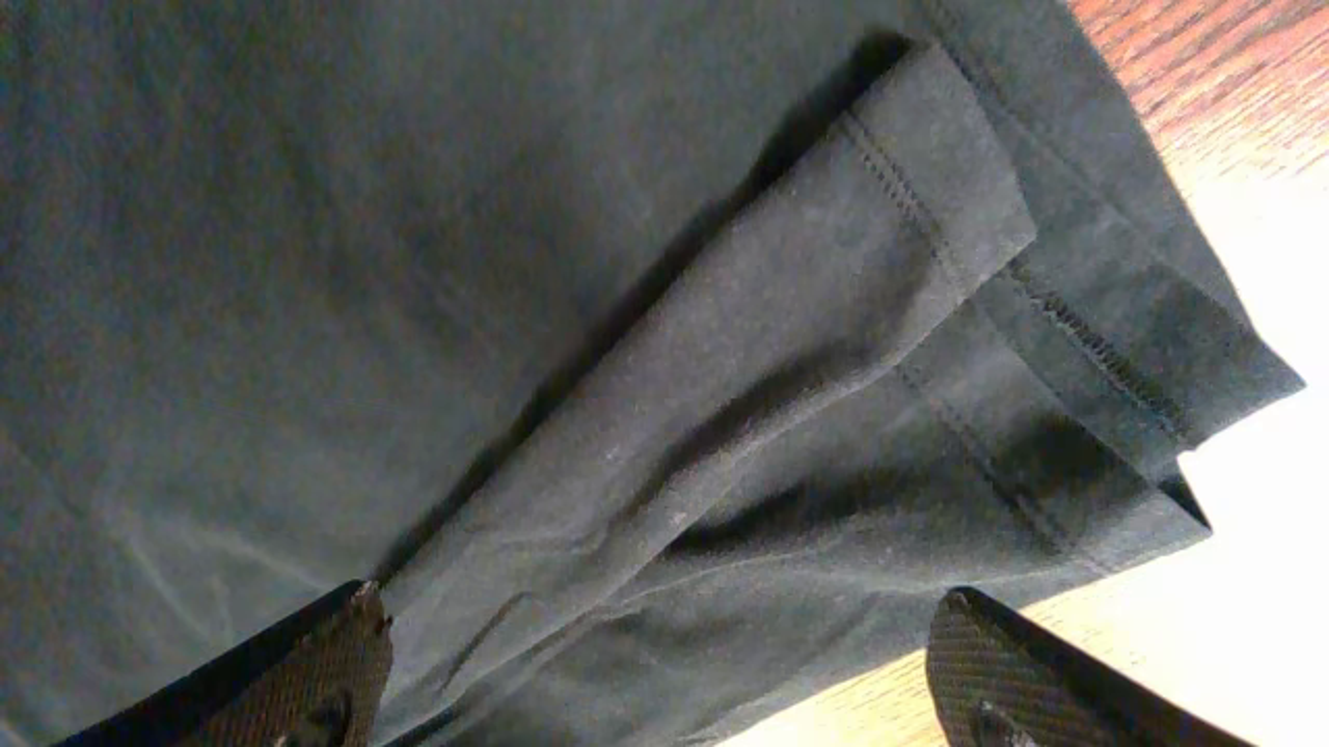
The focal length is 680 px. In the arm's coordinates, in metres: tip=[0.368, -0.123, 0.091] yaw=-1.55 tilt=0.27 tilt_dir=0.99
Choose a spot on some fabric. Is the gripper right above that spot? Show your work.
Fabric: pixel (671, 324)
Going straight down, the gripper lands at: (735, 413)
Error right in the image ≈ -0.019 m
Error up in the image ≈ 0.022 m
Image right, in the arm's axes = (cos(yaw), sin(yaw)) = (cos(-1.55), sin(-1.55)) = (0.021, -1.000)
Image up, in the arm's axes = (-sin(yaw), cos(yaw)) = (1.000, 0.021)
Move = error right * image right + error up * image up = -0.019 * (0.021, -1.000) + 0.022 * (1.000, 0.021) = (0.022, 0.019) m
Goal = tip + move = (0.368, -0.123) + (0.022, 0.019) = (0.390, -0.104) m
Distance to move = sqrt(0.022^2 + 0.019^2) = 0.029 m
Lined up (within 0.02 m)? 0.029 >= 0.02, so no
